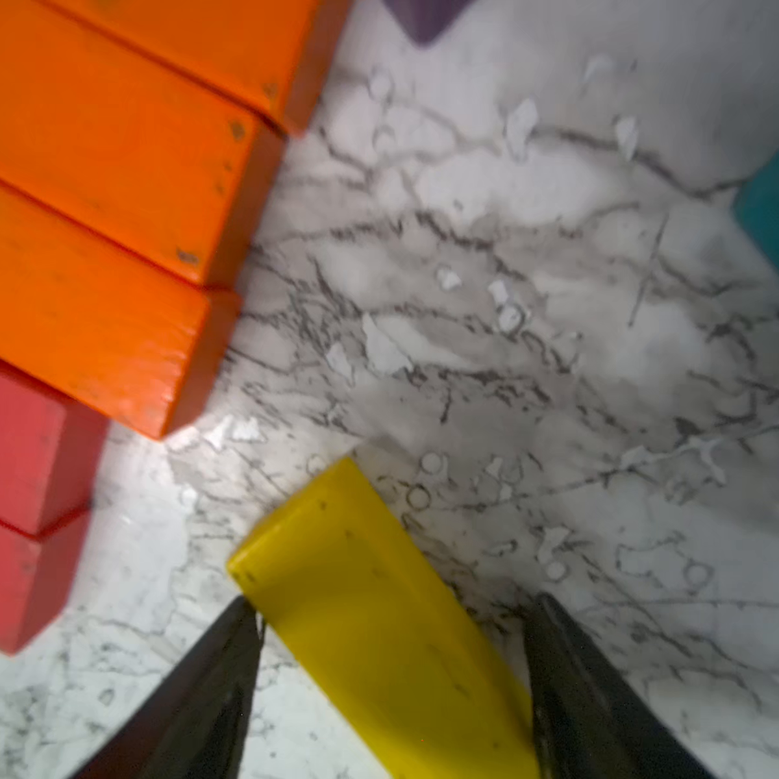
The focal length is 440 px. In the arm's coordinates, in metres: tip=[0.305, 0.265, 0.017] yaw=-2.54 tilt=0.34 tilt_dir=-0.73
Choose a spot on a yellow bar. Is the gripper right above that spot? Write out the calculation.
Yellow bar: pixel (379, 620)
Going straight down, the gripper lands at: (398, 628)
Error right in the picture: about -0.003 m
Error up in the picture: about 0.008 m
Picture right, in the arm's axes = (cos(yaw), sin(yaw)) = (cos(-2.54), sin(-2.54)) = (-0.824, -0.566)
Picture up, in the arm's axes = (-sin(yaw), cos(yaw)) = (0.566, -0.824)
Move = error right * picture right + error up * picture up = -0.003 * (-0.824, -0.566) + 0.008 * (0.566, -0.824) = (0.007, -0.005) m
New position = tip + move = (0.305, 0.265) + (0.007, -0.005) = (0.312, 0.260) m
Distance to move = sqrt(0.007^2 + (-0.005)^2) = 0.009 m
Lined up (within 0.02 m)? 0.009 < 0.02, so yes
